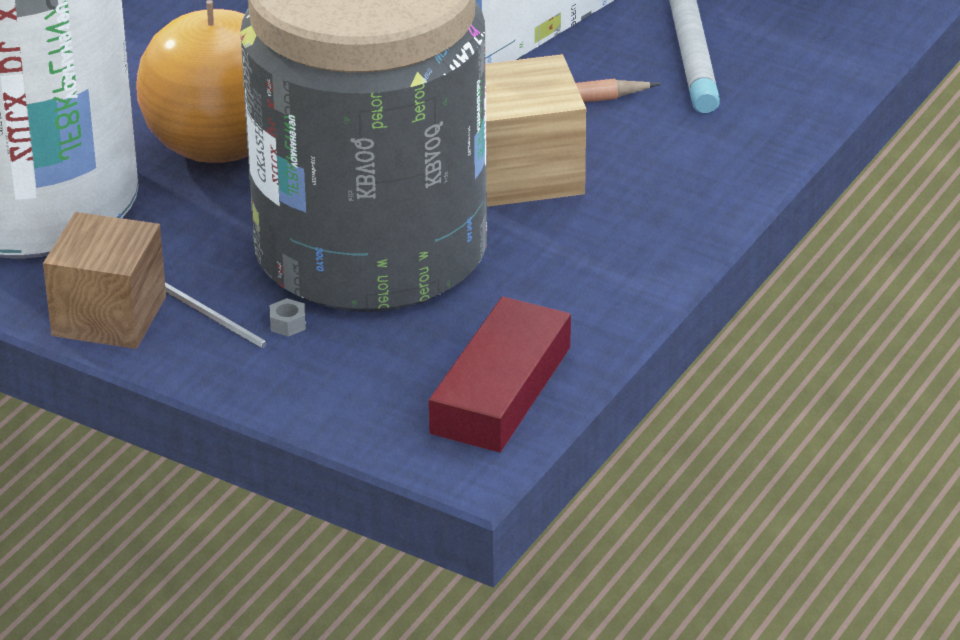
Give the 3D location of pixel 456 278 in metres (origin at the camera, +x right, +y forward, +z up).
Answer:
(-0.009, 1.173, 0.015)

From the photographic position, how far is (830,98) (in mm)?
1284

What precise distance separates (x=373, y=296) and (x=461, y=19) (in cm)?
11.2

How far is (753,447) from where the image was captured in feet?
7.466

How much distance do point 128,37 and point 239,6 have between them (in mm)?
51

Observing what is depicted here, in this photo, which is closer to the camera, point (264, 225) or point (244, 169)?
point (264, 225)

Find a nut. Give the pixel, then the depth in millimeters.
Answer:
(287,317), 1158 millimeters

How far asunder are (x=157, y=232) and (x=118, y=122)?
0.180ft

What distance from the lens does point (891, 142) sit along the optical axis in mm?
2588

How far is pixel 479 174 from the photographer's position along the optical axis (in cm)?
116.2

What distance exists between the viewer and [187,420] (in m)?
1.130

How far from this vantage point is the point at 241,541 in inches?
86.55

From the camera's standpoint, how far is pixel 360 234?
3.748 ft

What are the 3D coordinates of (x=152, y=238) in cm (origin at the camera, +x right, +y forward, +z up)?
(-12.0, 115.4, 3.0)

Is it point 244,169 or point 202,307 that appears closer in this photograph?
point 202,307

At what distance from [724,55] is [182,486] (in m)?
1.013

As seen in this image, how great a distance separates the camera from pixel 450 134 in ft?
3.714
